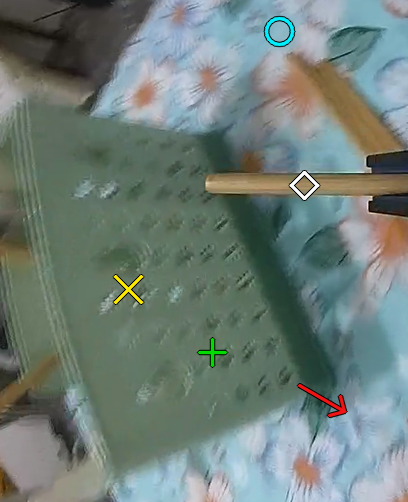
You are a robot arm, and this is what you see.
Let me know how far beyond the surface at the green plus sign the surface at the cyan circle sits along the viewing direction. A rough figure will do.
Around 0.04 m deeper.
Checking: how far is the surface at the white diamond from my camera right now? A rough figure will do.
0.13 m from the camera.
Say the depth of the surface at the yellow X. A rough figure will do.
Its depth is about 0.20 m.
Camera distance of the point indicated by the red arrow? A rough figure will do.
0.22 m.
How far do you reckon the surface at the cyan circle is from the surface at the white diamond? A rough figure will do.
Somewhere around 0.17 m.
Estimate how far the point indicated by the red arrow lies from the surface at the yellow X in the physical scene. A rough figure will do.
Roughly 0.13 m.
